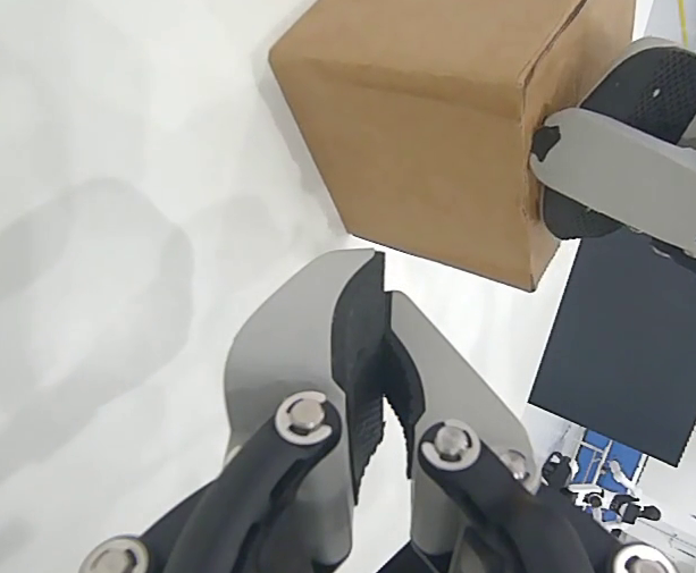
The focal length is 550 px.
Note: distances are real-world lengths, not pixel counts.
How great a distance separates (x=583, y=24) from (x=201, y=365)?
5.99 inches

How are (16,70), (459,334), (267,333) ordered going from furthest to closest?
(459,334), (16,70), (267,333)

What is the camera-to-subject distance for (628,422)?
1068 mm

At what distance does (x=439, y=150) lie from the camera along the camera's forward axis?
15.4cm

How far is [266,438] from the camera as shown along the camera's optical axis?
7.8cm

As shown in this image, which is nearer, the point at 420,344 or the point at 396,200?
the point at 420,344

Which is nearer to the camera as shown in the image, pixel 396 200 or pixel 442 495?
pixel 442 495

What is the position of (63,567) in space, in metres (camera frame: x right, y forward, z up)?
(-0.085, 0.159, -0.083)

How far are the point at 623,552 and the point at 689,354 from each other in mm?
1115

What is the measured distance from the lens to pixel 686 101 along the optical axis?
147 millimetres

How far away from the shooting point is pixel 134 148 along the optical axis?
0.458 feet

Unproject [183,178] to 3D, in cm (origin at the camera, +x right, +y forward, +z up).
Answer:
(-4.6, 15.5, 3.0)

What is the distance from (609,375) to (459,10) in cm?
109.2

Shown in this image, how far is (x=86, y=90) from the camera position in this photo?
0.13 metres

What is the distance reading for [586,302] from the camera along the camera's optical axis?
1.09m

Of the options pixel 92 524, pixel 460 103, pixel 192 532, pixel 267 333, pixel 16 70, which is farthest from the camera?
pixel 92 524

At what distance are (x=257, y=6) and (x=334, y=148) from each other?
0.157 ft

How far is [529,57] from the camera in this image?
0.13 meters

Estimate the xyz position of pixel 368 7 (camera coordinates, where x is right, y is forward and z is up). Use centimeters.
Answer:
(0.6, 16.2, 8.3)

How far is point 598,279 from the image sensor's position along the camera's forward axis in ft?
3.51

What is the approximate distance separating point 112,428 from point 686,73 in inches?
7.49

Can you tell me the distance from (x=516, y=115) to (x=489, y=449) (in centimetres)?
8.5

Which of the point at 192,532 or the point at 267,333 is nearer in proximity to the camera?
the point at 192,532
